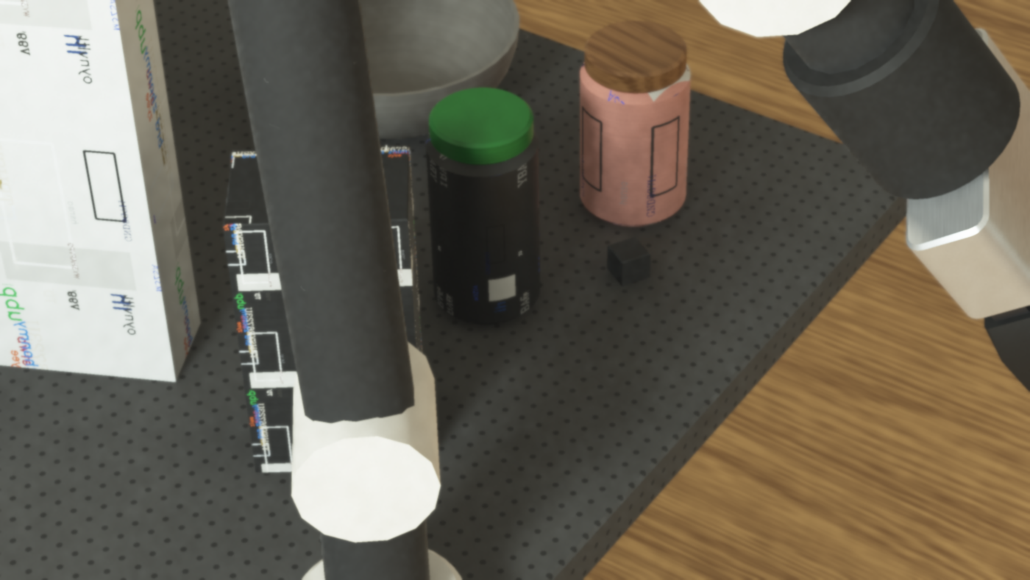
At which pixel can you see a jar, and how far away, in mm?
(634, 123), 1315 mm

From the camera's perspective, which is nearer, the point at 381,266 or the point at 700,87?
the point at 381,266

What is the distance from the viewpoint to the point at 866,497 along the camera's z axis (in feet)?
8.119

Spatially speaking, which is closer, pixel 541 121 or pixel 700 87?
pixel 541 121

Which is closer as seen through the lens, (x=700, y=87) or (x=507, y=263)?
(x=507, y=263)

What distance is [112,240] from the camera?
120.3 centimetres

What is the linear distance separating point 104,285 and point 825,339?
1.594 meters

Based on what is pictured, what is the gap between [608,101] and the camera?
4.299ft

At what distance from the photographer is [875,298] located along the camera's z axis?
9.025ft

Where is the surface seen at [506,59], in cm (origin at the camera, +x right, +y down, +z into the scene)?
(-0.6, -15.2, 141.8)

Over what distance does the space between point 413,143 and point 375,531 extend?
494 millimetres

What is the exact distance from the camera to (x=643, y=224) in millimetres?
1365

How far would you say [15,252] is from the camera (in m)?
1.221

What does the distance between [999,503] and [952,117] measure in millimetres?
1687

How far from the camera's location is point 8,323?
4.124 feet

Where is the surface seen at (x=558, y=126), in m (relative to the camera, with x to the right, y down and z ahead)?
(0.030, -0.111, 1.460)

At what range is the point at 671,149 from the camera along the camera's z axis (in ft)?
4.386

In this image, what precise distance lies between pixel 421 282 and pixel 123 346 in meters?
0.192
